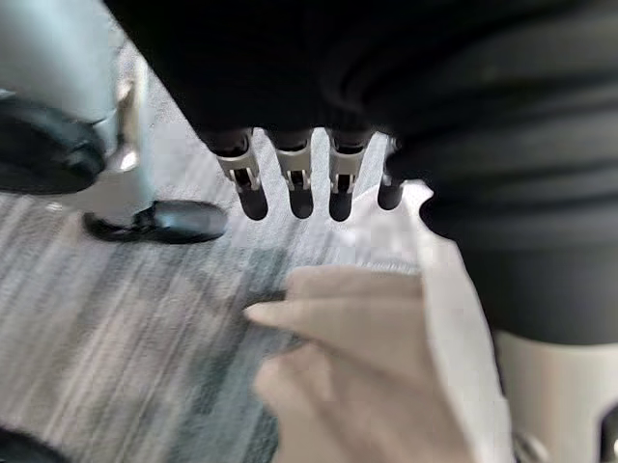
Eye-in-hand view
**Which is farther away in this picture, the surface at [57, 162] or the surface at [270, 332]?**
The surface at [270, 332].

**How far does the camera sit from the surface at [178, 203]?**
43.4 centimeters.

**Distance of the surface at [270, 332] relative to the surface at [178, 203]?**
24.2 centimeters.

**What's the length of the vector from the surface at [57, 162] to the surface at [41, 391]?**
38.0 centimeters.

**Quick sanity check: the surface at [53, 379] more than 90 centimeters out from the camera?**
No.

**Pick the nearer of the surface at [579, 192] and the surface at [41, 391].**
The surface at [579, 192].

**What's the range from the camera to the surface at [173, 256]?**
44.2 centimeters.

